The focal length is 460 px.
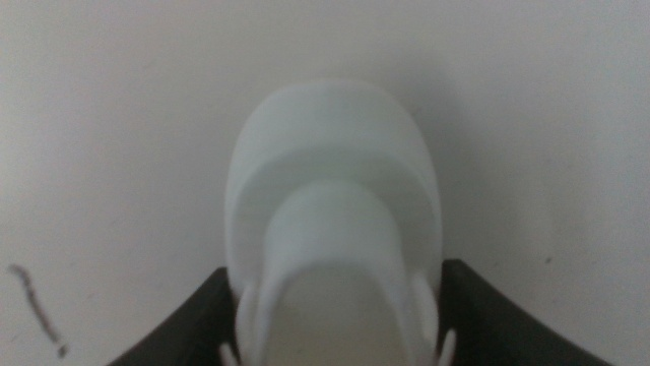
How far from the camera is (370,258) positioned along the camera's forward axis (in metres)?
0.098

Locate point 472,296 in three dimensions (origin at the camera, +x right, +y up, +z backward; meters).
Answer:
(0.030, -0.023, -0.096)

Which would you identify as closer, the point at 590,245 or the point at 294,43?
the point at 294,43

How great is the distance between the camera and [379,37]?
0.359 ft

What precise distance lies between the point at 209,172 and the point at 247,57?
0.105 feet

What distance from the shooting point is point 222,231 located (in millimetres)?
129

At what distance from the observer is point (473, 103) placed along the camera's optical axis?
115 mm

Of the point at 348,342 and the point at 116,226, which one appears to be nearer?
the point at 348,342

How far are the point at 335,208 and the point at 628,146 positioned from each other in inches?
3.13

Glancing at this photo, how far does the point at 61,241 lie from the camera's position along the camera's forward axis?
0.427 ft

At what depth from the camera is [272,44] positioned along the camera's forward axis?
0.363ft

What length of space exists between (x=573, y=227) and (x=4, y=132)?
155 mm

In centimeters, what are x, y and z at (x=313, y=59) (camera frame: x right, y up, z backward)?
(-0.4, 3.1, -11.2)

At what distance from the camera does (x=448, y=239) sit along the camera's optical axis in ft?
0.424

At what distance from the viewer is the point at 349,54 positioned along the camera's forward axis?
111 millimetres

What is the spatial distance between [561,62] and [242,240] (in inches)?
3.48

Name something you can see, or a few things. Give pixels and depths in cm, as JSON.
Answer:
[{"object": "shoe", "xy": [330, 183], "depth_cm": 10.8}]
